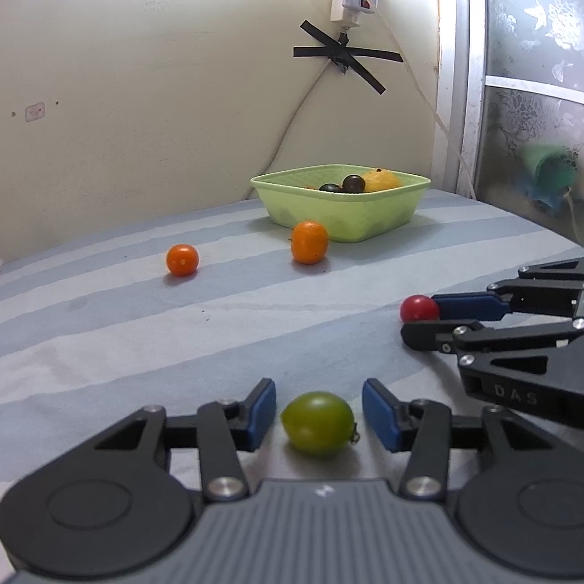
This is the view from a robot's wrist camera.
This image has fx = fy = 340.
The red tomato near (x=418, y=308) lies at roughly 0.20 meters from the camera.
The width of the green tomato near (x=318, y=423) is 0.03 meters.
